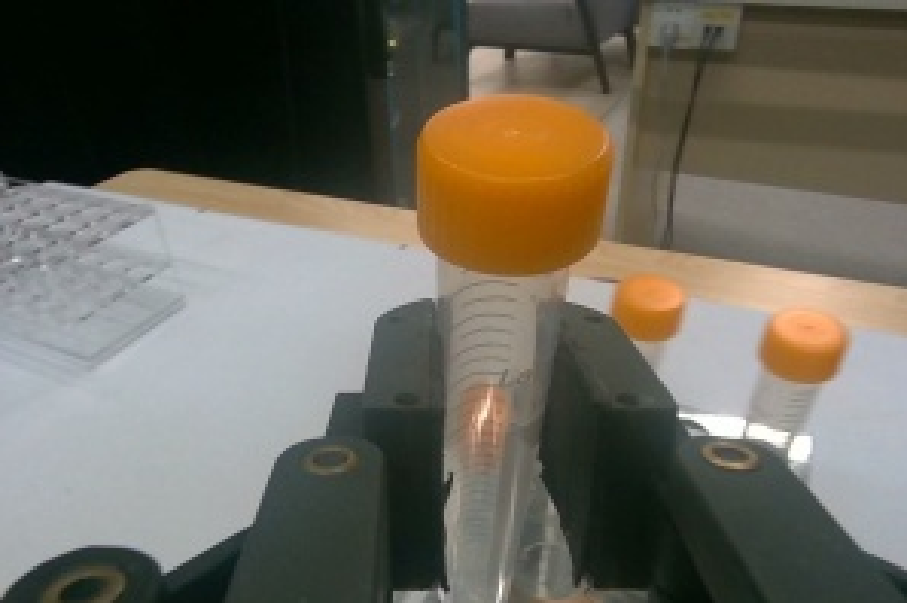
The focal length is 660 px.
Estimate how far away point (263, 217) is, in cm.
60.5
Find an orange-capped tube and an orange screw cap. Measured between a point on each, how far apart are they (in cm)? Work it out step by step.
Orange-capped tube: at (521, 223), depth ≈ 6.6 cm
Orange screw cap: at (646, 306), depth ≈ 19.1 cm
Gap in the image plane ≈ 5.1 cm
Depth gap = 19.1 − 6.6 = 12.5 cm
Straight-line distance = √(gap in the image plane² + depth gap²) = √(5.1² + 12.5²) = 13.5 cm
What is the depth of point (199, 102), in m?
1.465
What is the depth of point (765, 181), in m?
1.425
